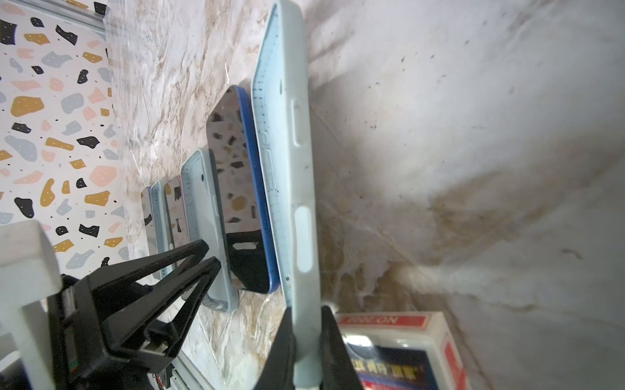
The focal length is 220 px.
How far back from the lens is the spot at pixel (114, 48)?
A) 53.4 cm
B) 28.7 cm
A
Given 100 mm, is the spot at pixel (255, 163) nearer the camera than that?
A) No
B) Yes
A
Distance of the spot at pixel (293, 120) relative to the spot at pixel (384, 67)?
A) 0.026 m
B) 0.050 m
B
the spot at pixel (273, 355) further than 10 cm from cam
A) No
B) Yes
A
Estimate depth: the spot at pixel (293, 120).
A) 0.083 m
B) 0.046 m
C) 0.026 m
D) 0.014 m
A
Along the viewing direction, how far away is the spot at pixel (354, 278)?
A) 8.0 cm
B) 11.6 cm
B
